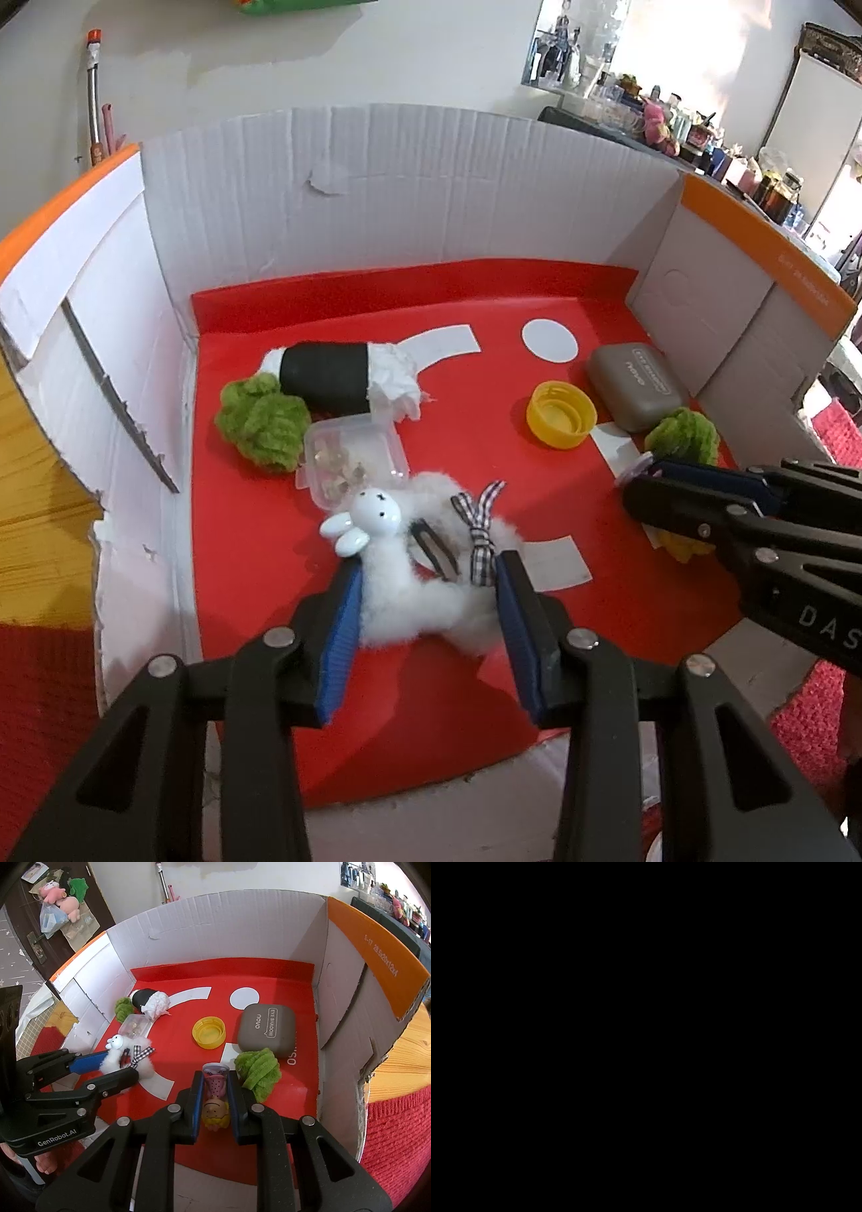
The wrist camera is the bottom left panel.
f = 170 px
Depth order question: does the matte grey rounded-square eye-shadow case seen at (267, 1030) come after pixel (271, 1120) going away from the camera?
yes
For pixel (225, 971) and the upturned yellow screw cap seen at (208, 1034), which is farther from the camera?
Pixel (225, 971) is further.
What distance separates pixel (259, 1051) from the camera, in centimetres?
Roughly 11.3 centimetres from the viewpoint.
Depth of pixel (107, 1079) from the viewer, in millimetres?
About 110 millimetres.
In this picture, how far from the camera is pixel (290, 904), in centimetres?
Estimated at 10.2 centimetres.
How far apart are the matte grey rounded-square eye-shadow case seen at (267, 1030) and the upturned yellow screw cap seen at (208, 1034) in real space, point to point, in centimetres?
~5.4 centimetres
